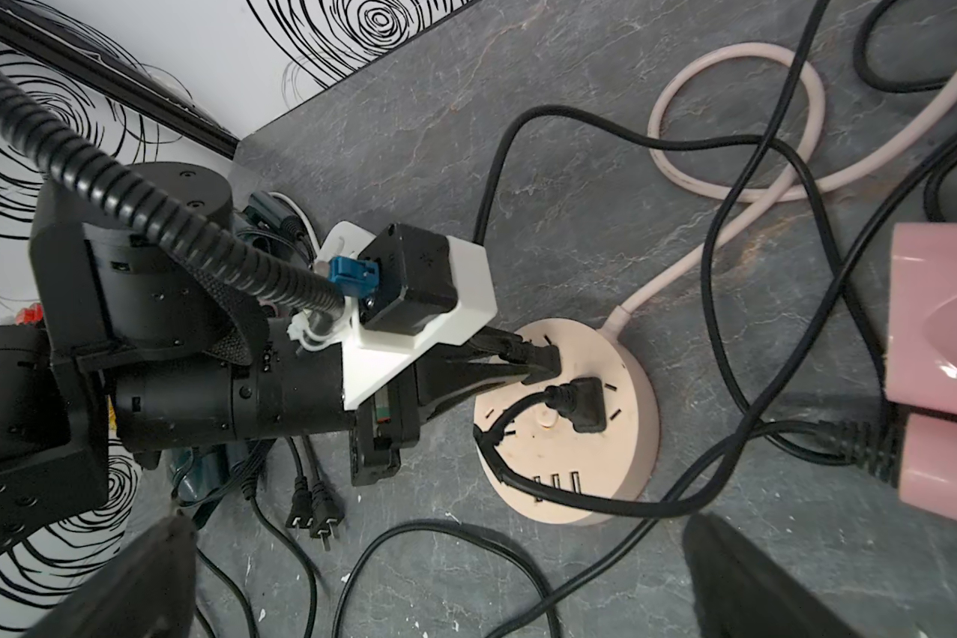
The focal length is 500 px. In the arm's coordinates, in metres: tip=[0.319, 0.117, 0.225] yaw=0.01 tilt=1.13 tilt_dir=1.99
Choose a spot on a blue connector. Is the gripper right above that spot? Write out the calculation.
Blue connector: at (354, 274)
Where the gripper would land: (731, 557)
Offset right in the picture ≈ -0.057 m
Offset up in the picture ≈ 0.080 m
Picture right, in the arm's axes = (cos(yaw), sin(yaw)) = (cos(0.01), sin(0.01)) = (1.000, 0.010)
Picture up, in the arm's axes = (-sin(yaw), cos(yaw)) = (-0.010, 1.000)
Move = offset right * picture right + offset up * picture up = -0.057 * (1.000, 0.010) + 0.080 * (-0.010, 1.000) = (-0.058, 0.079) m
New position = tip + move = (0.319, 0.117) + (-0.058, 0.079) = (0.261, 0.196) m
Length of the move = sqrt((-0.058)^2 + 0.079^2) = 0.098 m
Lined up (within 0.02 m)? 0.098 >= 0.02, so no
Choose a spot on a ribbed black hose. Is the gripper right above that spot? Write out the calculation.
Ribbed black hose: at (34, 130)
Where the gripper would land: (731, 557)
Offset right in the picture ≈ -0.058 m
Offset up in the picture ≈ 0.075 m
Picture right, in the arm's axes = (cos(yaw), sin(yaw)) = (cos(0.01), sin(0.01)) = (1.000, 0.010)
Picture up, in the arm's axes = (-sin(yaw), cos(yaw)) = (-0.010, 1.000)
Move = offset right * picture right + offset up * picture up = -0.058 * (1.000, 0.010) + 0.075 * (-0.010, 1.000) = (-0.059, 0.074) m
New position = tip + move = (0.319, 0.117) + (-0.059, 0.074) = (0.260, 0.191) m
Length of the move = sqrt((-0.059)^2 + 0.074^2) = 0.095 m
Lined up (within 0.02 m)? 0.095 >= 0.02, so no
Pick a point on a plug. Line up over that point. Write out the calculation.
Plug: at (329, 514)
Where the gripper would land: (731, 557)
Offset right in the picture ≈ -0.293 m
Offset up in the picture ≈ 0.027 m
Picture right, in the arm's axes = (cos(yaw), sin(yaw)) = (cos(0.01), sin(0.01)) = (1.000, 0.010)
Picture up, in the arm's axes = (-sin(yaw), cos(yaw)) = (-0.010, 1.000)
Move = offset right * picture right + offset up * picture up = -0.293 * (1.000, 0.010) + 0.027 * (-0.010, 1.000) = (-0.293, 0.024) m
New position = tip + move = (0.319, 0.117) + (-0.293, 0.024) = (0.026, 0.141) m
Length of the move = sqrt((-0.293)^2 + 0.024^2) = 0.294 m
Already lined up (within 0.02 m)? 0.294 >= 0.02, so no
